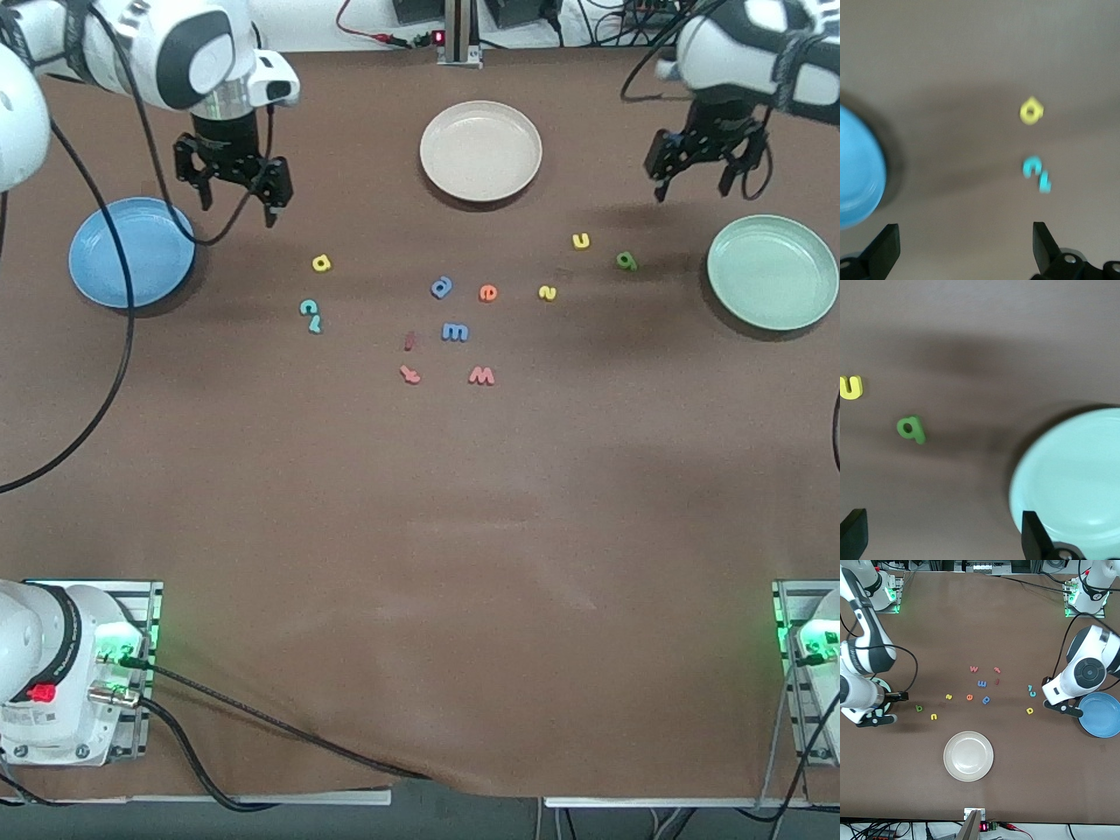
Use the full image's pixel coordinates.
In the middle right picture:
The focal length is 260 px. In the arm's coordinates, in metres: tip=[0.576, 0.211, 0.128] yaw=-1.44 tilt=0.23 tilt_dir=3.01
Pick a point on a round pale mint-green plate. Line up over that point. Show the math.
Round pale mint-green plate: pixel (1106, 481)
Where the gripper would land: (960, 436)
Offset right in the picture: about 0.162 m
Offset up in the picture: about -0.052 m
Picture right, in the arm's axes = (cos(yaw), sin(yaw)) = (cos(-1.44), sin(-1.44)) = (0.130, -0.991)
Picture up, in the arm's axes = (-sin(yaw), cos(yaw)) = (0.991, 0.130)
Move = offset right * picture right + offset up * picture up = 0.162 * (0.130, -0.991) + (-0.052) * (0.991, 0.130) = (-0.030, -0.167) m
New position = tip + move = (0.576, 0.211) + (-0.030, -0.167) = (0.546, 0.044) m
Length of the move = sqrt((-0.030)^2 + (-0.167)^2) = 0.170 m
Lined up already (within 0.02 m)? 0.170 >= 0.02, so no
